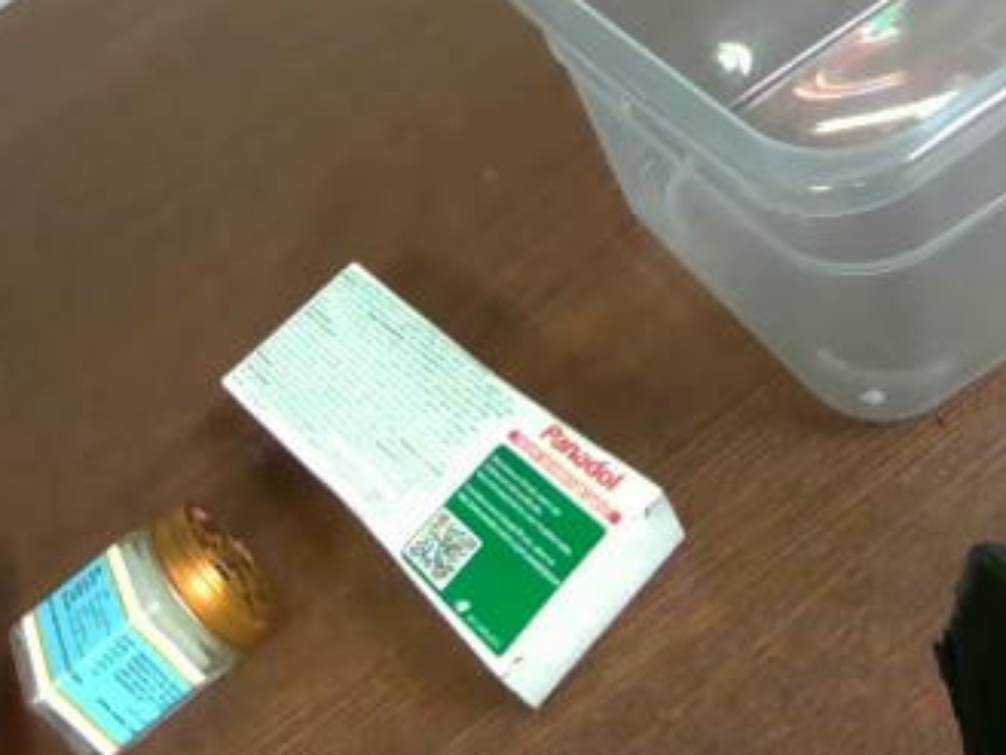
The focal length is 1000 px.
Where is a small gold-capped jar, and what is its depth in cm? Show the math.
Pixel: (151, 622)
Opposite edges: (86, 565), (190, 693)
Apparent size = sqrt((190 - 86)^2 + (693 - 565)^2) = 165 px
Physical size: about 3.8 cm
Distance from the camera = focal length * physical size / apparent size = 1000 * 3.8 / 165 = 23.0 cm
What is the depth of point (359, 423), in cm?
24.6
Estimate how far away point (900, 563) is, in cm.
20.8
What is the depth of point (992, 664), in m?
0.088
